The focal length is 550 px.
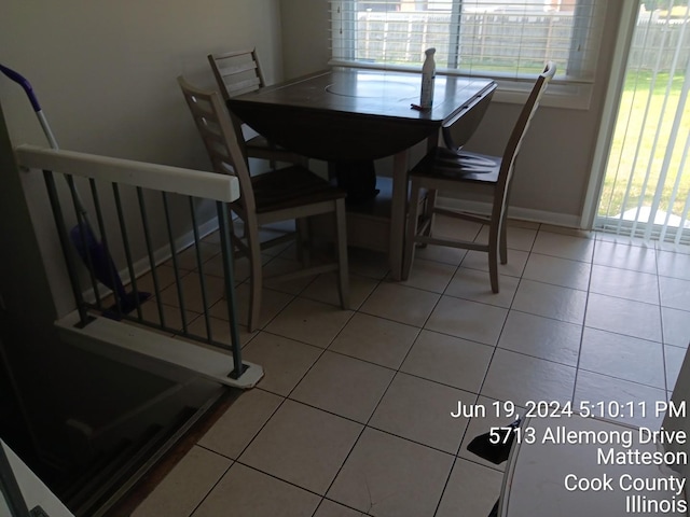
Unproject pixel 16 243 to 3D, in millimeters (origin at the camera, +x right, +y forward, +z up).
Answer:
(-1284, 2133, 57)

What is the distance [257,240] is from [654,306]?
1.75 m

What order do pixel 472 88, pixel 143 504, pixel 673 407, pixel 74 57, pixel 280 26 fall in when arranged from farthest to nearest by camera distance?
pixel 280 26
pixel 472 88
pixel 74 57
pixel 143 504
pixel 673 407

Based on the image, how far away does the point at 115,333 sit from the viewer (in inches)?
86.5

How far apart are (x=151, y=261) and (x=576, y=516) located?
1.62m

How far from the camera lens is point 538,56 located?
2.94 meters

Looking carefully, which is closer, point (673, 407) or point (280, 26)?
point (673, 407)

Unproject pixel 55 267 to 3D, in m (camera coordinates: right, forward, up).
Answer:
(-1.15, 2.16, -0.04)

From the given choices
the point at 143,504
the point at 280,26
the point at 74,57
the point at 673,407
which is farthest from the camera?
the point at 280,26

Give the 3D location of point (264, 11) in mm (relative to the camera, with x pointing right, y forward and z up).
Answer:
(-478, 3244, 1472)

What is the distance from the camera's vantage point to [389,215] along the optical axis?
253 centimetres

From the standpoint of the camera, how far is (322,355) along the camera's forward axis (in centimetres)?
211

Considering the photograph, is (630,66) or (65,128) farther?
(630,66)

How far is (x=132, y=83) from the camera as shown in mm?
2402

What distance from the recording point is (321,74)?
301 cm

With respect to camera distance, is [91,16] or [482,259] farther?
[482,259]

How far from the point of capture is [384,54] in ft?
10.8

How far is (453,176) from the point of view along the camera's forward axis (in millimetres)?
2393

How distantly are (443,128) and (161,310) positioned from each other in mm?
1333

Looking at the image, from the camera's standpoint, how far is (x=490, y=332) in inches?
87.9

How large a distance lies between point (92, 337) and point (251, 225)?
79 cm

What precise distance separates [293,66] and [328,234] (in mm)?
1404

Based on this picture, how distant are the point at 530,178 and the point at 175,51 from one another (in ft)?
6.68
